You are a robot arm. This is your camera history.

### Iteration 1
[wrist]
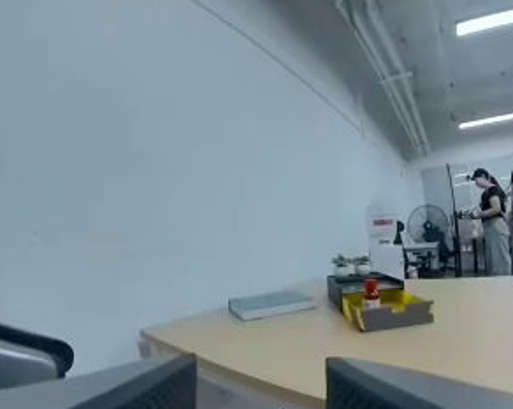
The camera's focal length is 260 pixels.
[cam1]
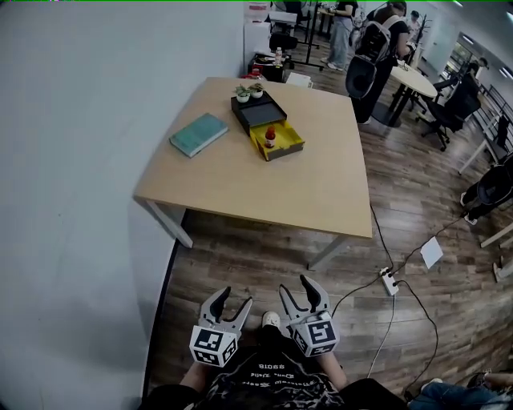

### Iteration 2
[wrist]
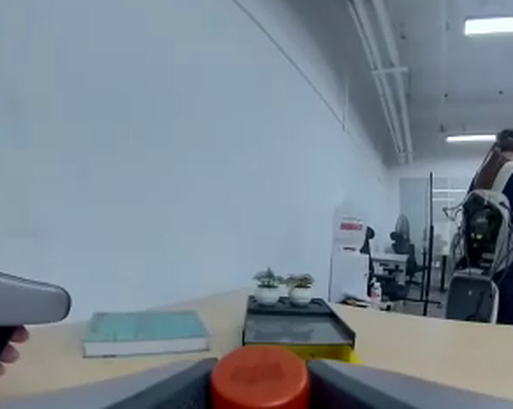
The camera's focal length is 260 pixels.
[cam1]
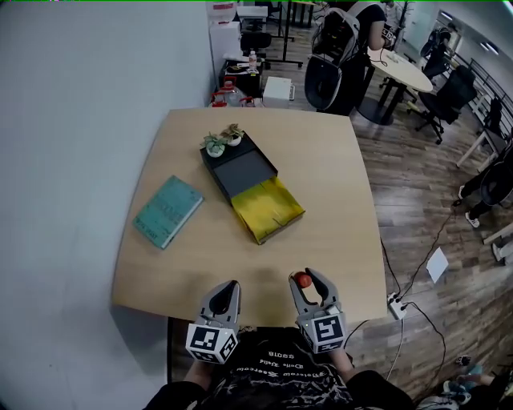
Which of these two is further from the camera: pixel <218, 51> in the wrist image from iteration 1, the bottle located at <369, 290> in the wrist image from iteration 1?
Pixel <218, 51> in the wrist image from iteration 1

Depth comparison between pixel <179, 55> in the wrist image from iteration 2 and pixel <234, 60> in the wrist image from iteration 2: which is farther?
Pixel <234, 60> in the wrist image from iteration 2

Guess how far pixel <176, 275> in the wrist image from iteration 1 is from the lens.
85.6 cm

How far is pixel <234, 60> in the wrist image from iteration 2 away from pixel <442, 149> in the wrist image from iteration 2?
509.1 cm

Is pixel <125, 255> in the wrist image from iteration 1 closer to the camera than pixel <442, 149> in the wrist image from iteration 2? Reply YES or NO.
YES

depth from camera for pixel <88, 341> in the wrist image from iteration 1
59.5 cm

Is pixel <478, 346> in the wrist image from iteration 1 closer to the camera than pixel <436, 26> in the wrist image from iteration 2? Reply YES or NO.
YES

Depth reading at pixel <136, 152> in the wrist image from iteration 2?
77.6 cm

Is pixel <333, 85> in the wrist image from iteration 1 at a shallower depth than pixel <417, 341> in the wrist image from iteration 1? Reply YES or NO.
NO

